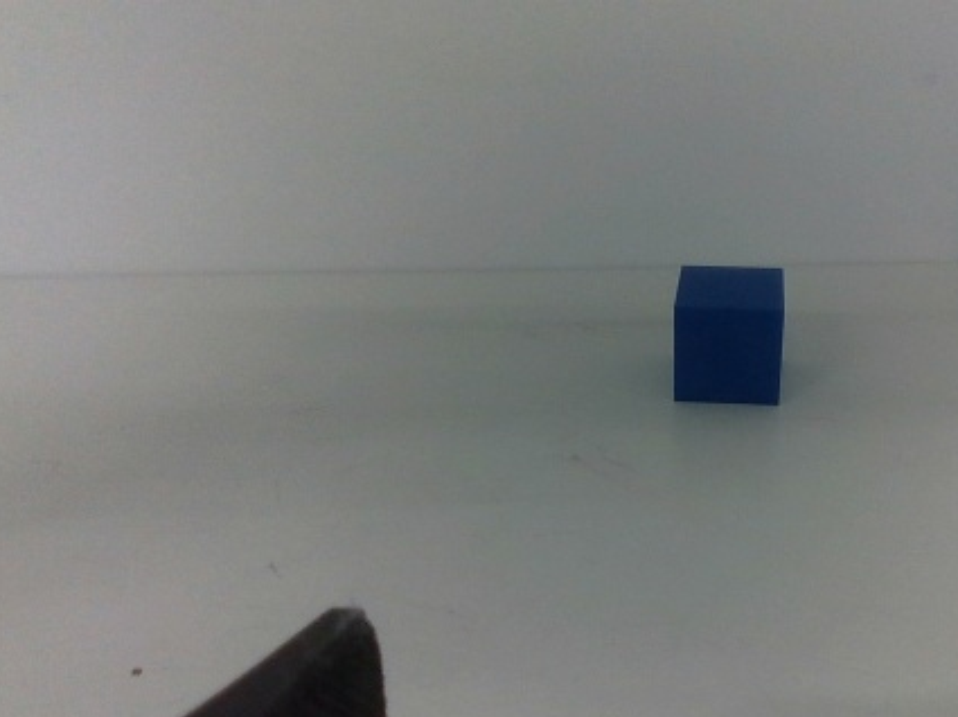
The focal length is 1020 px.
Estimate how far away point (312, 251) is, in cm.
65.2
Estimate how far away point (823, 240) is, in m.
0.64
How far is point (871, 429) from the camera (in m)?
0.47
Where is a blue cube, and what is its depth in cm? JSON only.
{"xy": [726, 296], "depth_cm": 47.4}
